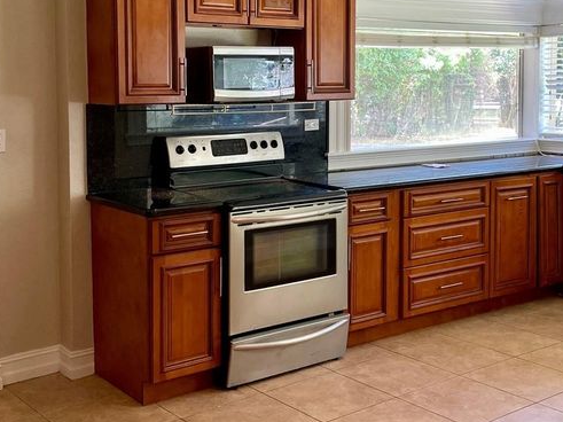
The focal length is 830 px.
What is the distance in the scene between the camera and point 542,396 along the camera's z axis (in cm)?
376

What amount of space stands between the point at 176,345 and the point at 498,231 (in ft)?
7.33

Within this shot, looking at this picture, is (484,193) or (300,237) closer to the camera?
(300,237)

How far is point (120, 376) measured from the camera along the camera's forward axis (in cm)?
392

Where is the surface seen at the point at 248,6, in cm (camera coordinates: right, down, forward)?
(-16, -101, 406)

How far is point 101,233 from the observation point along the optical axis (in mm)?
3953

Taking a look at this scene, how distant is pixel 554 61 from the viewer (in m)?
6.00

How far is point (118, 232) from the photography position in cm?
380

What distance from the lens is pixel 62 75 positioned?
3928 mm

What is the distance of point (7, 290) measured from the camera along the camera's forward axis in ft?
13.1

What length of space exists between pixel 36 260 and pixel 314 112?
5.67 ft

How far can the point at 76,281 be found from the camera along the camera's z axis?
4.08 meters

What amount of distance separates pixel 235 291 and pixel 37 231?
1.02m

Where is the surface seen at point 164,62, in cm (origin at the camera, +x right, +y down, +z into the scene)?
(-54, -69, 386)

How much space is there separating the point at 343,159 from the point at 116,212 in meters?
1.64

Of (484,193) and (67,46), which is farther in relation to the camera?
(484,193)

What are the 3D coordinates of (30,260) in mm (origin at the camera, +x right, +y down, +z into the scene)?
(-1198, 234, 4041)

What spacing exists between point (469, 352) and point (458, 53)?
87.6 inches

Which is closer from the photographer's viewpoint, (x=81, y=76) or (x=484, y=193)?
(x=81, y=76)

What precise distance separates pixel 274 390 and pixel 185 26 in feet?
5.74

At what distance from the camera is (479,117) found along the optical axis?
19.1ft
